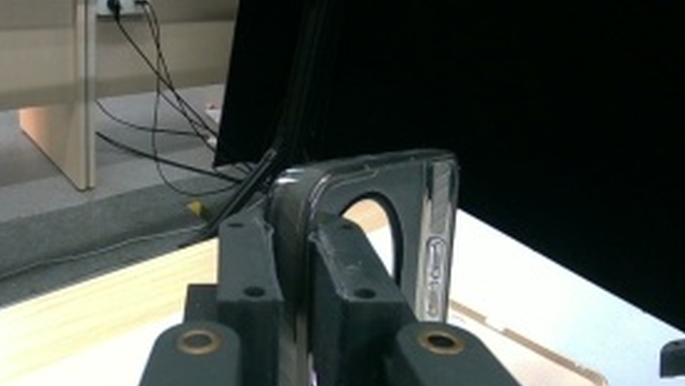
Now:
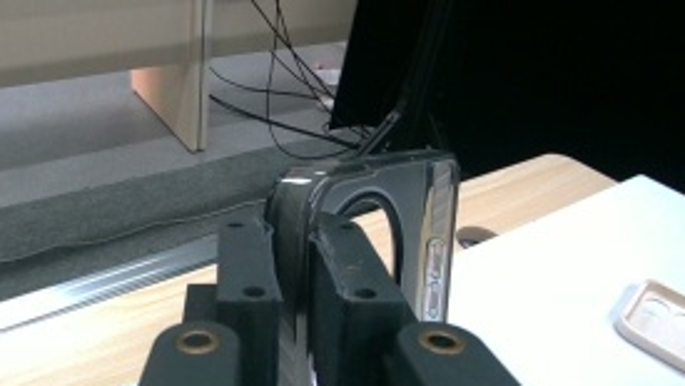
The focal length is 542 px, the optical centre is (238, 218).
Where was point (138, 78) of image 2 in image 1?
[26, 117]
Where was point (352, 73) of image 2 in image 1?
[231, 112]
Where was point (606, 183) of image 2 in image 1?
hidden
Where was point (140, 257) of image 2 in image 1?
[22, 298]
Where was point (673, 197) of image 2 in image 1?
[464, 219]
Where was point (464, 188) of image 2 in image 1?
hidden
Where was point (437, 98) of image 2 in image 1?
[308, 136]
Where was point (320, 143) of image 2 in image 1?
[208, 180]
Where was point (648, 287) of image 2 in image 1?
hidden
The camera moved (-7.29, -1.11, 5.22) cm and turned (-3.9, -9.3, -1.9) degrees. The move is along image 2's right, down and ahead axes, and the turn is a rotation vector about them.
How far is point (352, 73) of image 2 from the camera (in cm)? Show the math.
In image 1: (231, 112)
Lens distortion: small
Corrected for the turn = (231, 112) rotated by (3.9, 9.3, 1.9) degrees = (324, 73)
Shift in x = 324 - 352 = -28 px
Pixels from centre = 324 - 238 = 86 px
Depth = (focal length * move right - pixels from centre * move ahead) / shift = (542 * (-7.29) - 86 * 5.22) / (-28) = (-3951.18 - 448.92) / (-28) = -4400.1 / (-28) = 157.1 cm
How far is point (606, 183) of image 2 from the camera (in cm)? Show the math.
In image 1: hidden, so can't triangulate
Estimated depth ~ 63.3 cm
